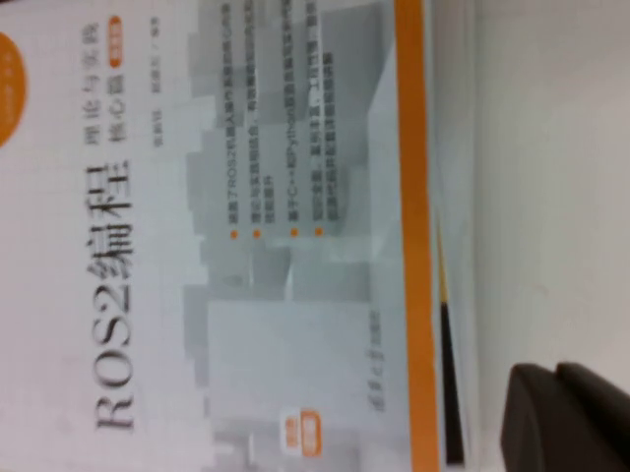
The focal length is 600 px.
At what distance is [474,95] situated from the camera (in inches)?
9.98

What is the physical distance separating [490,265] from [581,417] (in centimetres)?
16.4

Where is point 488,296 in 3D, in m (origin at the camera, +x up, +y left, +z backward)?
(-0.020, -0.075, -0.252)

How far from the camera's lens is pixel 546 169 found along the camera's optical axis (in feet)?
0.800

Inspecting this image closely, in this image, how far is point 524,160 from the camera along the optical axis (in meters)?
0.247

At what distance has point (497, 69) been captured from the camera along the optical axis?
25.0 cm

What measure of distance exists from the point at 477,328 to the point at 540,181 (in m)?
0.066

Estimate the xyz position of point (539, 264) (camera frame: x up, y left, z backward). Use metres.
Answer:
(-0.006, -0.093, -0.245)

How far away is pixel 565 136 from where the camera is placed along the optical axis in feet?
0.792

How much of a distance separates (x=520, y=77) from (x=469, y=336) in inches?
4.31

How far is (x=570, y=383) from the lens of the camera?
104 millimetres

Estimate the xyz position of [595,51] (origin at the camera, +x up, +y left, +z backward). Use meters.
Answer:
(0.078, -0.112, -0.238)

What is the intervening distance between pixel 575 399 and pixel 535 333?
0.155 meters

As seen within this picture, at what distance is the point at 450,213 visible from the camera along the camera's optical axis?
0.226 m

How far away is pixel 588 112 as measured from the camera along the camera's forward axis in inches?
9.39

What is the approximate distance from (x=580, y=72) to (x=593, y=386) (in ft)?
0.578

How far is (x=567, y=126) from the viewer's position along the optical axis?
241 millimetres

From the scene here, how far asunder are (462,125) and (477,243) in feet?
0.174
